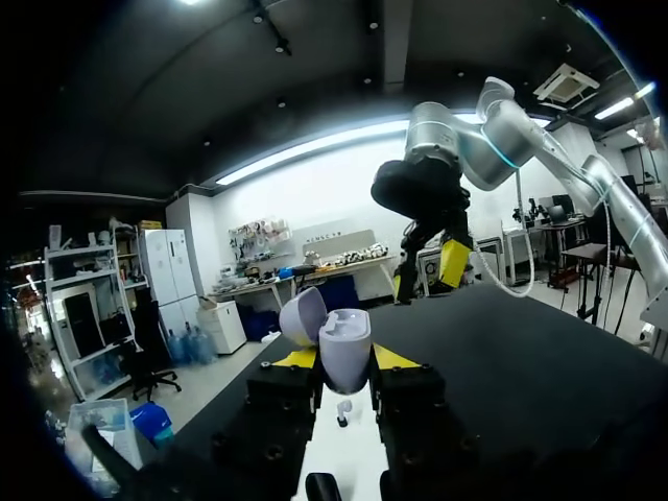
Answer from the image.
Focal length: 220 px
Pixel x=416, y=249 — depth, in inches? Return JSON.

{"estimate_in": 11.7}

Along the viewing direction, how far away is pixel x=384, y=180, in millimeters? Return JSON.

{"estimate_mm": 245}

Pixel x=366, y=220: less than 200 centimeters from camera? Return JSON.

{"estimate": false}

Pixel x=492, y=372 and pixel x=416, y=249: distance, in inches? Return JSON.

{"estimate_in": 8.3}

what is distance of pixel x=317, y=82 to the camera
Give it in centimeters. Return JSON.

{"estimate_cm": 223.0}

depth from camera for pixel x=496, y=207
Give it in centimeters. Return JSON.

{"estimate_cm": 265.4}

